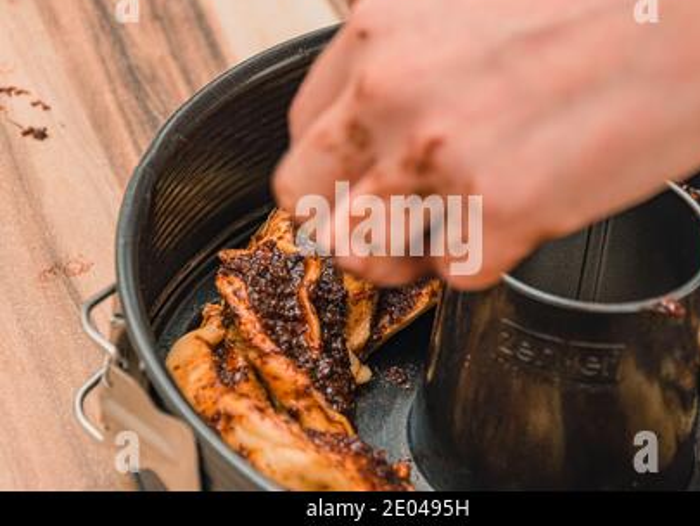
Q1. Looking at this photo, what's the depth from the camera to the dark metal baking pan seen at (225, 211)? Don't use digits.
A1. sixty centimetres

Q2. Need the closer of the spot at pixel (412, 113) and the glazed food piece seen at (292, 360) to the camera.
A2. the spot at pixel (412, 113)

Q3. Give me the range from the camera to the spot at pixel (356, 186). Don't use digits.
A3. forty-one centimetres

